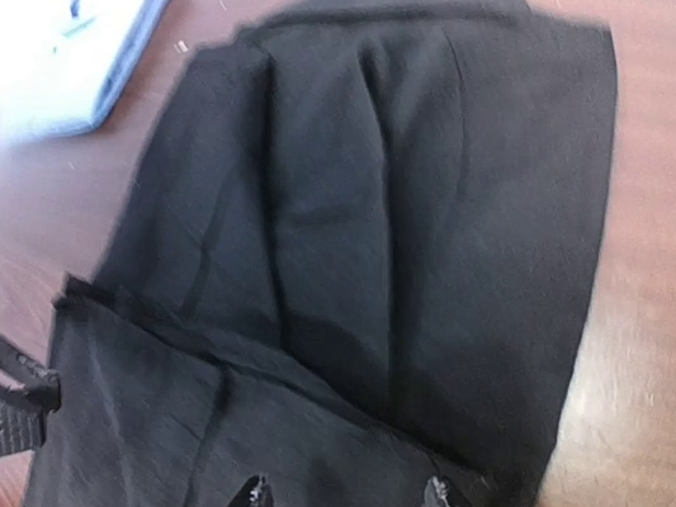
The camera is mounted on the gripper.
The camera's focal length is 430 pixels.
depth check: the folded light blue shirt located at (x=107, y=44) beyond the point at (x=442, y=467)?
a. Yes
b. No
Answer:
a. Yes
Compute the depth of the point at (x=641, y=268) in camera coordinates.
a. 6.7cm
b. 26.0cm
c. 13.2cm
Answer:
c. 13.2cm
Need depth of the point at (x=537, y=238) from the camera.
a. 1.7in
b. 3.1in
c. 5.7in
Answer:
c. 5.7in
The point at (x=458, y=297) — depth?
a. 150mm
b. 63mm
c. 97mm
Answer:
a. 150mm
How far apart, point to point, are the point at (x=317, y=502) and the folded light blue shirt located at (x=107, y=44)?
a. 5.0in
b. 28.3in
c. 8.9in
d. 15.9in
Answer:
d. 15.9in
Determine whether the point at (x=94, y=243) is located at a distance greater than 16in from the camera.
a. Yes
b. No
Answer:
b. No
